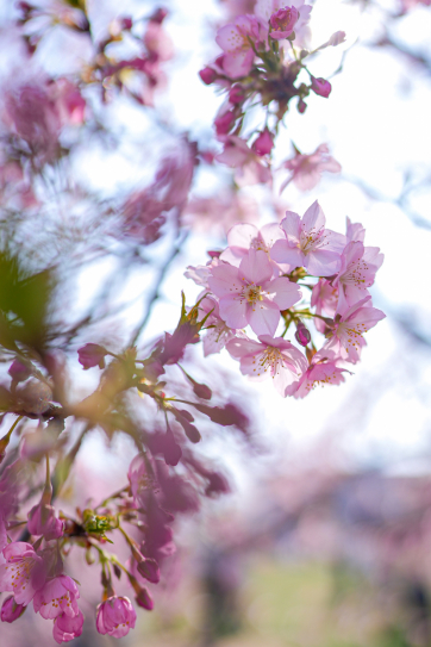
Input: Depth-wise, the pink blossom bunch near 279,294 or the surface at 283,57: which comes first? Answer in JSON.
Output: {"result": "pink blossom bunch near 279,294"}
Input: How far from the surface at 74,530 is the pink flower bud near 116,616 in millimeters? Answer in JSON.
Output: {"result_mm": 37}
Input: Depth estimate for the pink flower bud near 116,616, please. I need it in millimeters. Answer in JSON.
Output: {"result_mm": 227}
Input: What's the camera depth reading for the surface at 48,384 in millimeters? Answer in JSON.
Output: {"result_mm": 207}
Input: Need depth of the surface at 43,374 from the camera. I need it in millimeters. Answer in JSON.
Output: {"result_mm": 208}
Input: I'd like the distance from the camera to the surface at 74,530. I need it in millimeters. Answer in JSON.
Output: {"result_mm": 237}
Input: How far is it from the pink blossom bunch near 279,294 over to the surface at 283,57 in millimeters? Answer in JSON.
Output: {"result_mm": 121}
